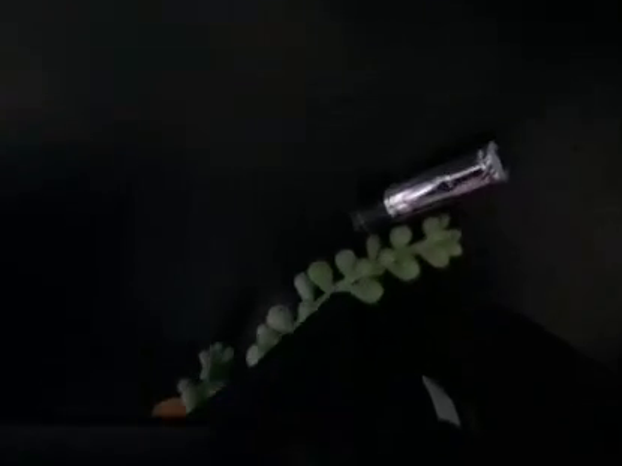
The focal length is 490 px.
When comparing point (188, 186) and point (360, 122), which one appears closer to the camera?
point (360, 122)

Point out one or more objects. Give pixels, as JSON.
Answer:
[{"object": "trailing green sprig", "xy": [340, 283]}]

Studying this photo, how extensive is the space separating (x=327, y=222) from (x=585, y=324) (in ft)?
0.284

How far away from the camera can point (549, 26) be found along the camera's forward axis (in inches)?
3.65

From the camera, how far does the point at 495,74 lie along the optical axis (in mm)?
103

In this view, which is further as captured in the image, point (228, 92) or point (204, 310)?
point (204, 310)

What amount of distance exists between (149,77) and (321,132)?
0.049 metres

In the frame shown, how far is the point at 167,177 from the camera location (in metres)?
0.159

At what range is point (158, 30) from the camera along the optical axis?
0.403 feet

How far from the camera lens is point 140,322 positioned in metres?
0.230

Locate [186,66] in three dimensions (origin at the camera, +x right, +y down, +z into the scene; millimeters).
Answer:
(-32, -43, 127)

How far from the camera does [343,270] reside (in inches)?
5.55

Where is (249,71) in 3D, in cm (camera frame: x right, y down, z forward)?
(-1.5, -4.0, 12.2)

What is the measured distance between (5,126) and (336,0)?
122 mm

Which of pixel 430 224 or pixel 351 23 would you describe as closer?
pixel 351 23

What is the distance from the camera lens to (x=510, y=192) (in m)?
0.121

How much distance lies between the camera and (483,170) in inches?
4.42
